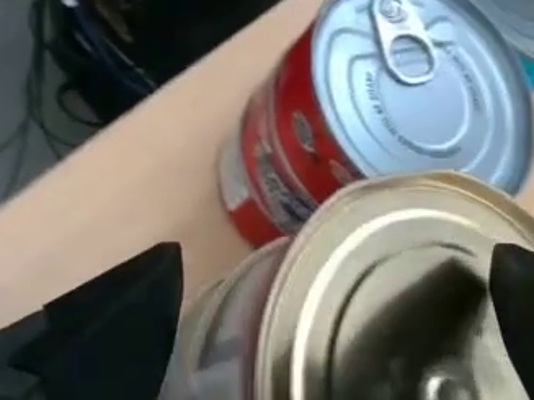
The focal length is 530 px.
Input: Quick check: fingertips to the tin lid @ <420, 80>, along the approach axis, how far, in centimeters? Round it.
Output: 8 cm
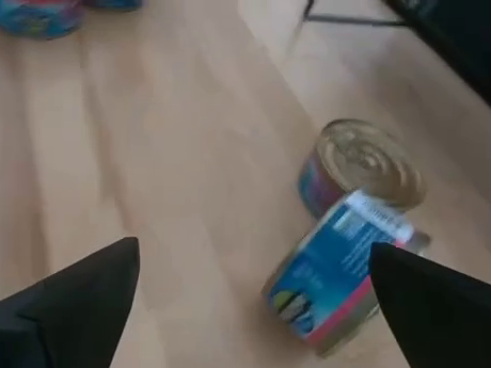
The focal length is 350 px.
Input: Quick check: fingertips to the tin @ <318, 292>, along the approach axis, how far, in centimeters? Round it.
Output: 4 cm
